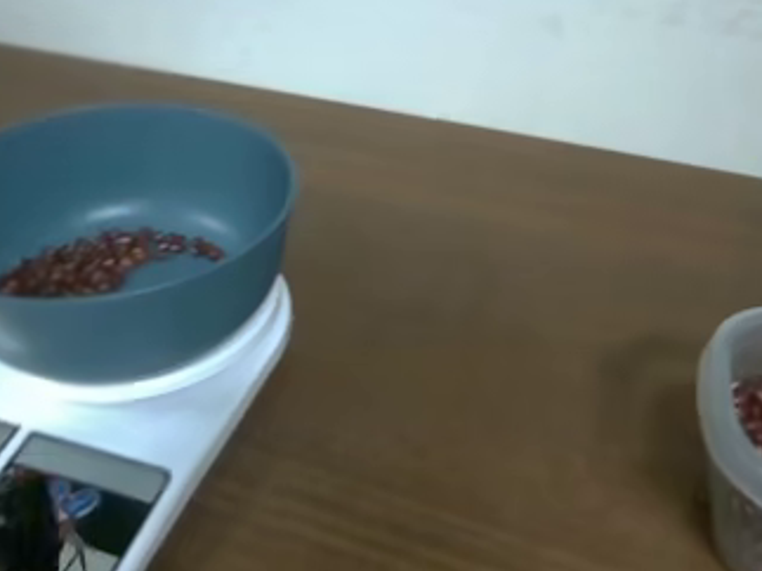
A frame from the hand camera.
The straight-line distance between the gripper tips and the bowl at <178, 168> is 36.1 cm.
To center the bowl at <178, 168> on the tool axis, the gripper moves 14.1 cm to the left and 7.0 cm down.
